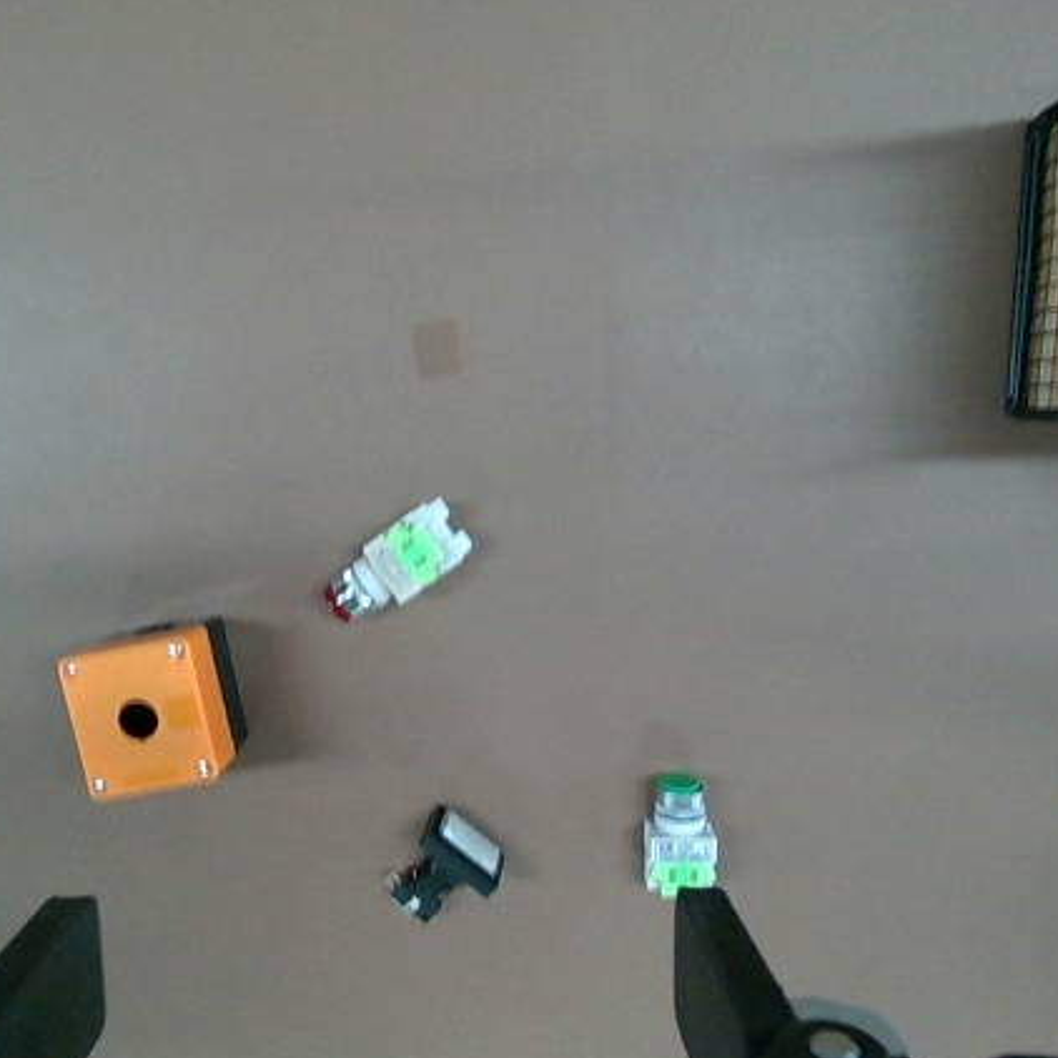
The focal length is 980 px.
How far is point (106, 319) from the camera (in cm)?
54.0
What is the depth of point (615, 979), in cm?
58.0
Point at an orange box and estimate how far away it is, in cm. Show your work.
Location: (151, 695)
Edges: (74, 728), (238, 692)
Size in the image = sqrt((238 - 74)**2 + (728 - 692)**2) = 168 px
True size ~ 8.7 cm
Depth = focal length * true size / size in the image = 980 * 8.7 / 168 = 50.8 cm
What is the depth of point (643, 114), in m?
0.514
